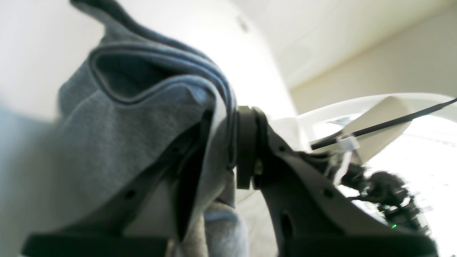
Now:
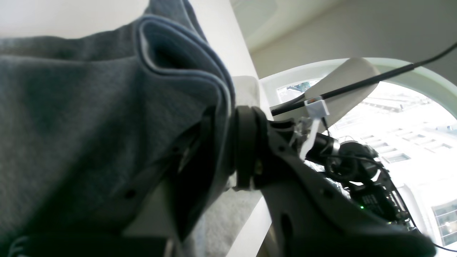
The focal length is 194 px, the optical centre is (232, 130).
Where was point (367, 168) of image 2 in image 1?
[396, 193]
